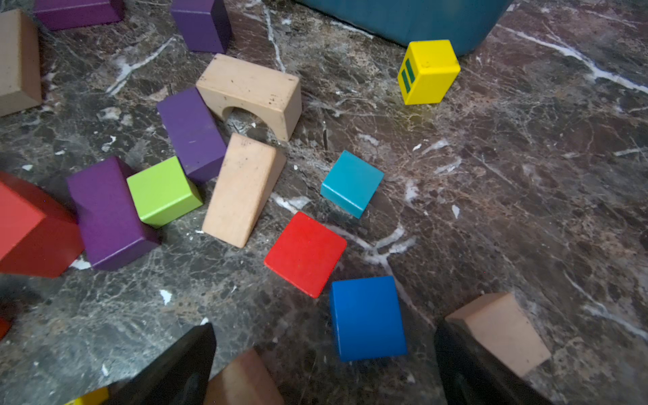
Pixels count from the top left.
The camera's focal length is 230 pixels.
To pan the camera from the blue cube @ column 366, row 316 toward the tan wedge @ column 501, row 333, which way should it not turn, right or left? left
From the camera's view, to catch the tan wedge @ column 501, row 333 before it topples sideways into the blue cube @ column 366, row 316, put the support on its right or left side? left
